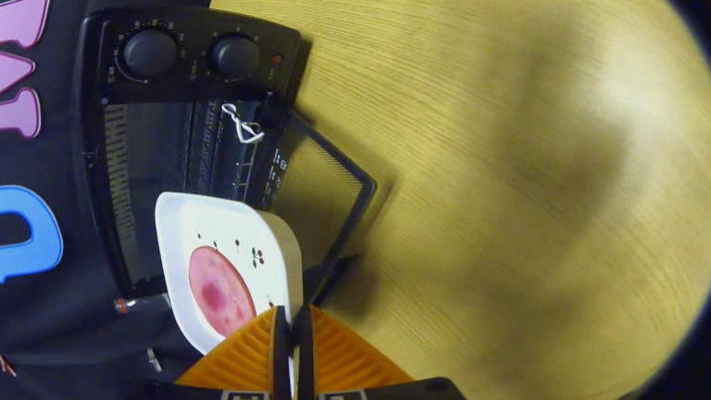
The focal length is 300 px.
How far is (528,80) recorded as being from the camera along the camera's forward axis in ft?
0.488

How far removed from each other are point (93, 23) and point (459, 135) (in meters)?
0.255

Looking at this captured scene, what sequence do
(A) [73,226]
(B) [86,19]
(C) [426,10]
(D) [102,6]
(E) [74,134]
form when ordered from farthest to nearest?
1. (A) [73,226]
2. (E) [74,134]
3. (D) [102,6]
4. (C) [426,10]
5. (B) [86,19]

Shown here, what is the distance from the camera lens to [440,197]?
0.211 metres

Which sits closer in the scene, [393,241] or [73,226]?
[393,241]

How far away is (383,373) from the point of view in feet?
0.280

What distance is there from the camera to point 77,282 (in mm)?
565

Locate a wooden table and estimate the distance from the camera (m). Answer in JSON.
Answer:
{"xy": [530, 123], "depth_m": 0.157}

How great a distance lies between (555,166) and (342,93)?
17.4 cm

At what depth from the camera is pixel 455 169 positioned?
0.199 m

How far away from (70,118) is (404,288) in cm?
67.9

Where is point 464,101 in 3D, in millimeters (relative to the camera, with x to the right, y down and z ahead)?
(74, -72, 181)

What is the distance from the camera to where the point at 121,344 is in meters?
0.605

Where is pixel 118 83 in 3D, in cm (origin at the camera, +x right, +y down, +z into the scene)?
(-15.2, -8.9, 14.0)

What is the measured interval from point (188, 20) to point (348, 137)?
0.538 feet

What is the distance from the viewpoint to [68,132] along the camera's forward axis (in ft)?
1.303

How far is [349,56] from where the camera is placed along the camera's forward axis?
0.221 m

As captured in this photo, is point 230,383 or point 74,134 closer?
point 230,383
